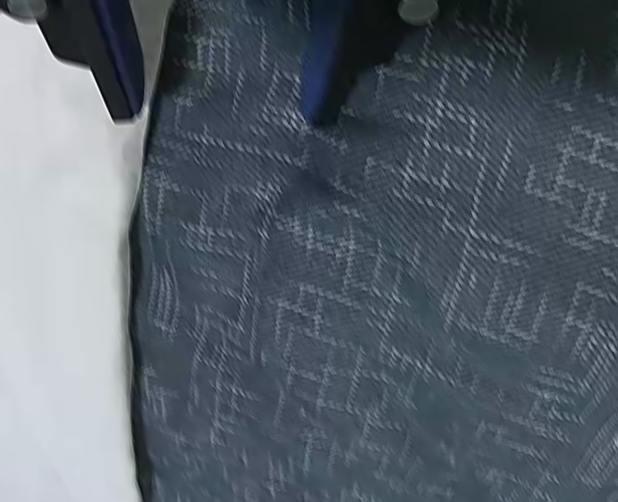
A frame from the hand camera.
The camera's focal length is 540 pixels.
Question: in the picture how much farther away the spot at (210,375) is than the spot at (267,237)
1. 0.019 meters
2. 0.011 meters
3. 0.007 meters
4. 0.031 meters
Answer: 4. 0.031 meters

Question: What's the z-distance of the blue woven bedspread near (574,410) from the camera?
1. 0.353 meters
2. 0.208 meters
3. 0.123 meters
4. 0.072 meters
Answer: 3. 0.123 meters

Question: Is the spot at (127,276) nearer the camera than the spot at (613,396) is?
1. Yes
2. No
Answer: 2. No

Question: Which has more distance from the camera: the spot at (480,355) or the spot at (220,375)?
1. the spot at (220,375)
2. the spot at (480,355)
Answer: 1. the spot at (220,375)

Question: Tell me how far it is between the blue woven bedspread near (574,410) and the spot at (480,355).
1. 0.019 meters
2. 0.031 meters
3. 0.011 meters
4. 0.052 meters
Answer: 2. 0.031 meters

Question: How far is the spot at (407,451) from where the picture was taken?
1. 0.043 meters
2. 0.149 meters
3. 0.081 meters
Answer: 2. 0.149 meters

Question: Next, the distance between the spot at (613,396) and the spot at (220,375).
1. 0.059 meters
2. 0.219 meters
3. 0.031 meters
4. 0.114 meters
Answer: 4. 0.114 meters

